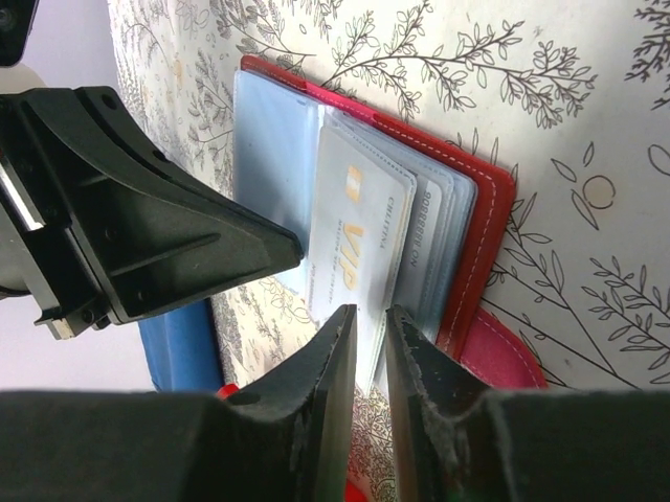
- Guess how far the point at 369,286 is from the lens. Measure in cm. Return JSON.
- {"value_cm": 16.0}
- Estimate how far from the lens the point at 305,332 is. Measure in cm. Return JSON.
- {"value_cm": 24.0}
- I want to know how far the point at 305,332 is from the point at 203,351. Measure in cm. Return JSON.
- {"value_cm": 17.9}
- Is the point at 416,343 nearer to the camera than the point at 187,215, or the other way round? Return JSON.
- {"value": "point at 416,343"}
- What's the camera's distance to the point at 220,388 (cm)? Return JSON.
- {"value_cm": 38.1}
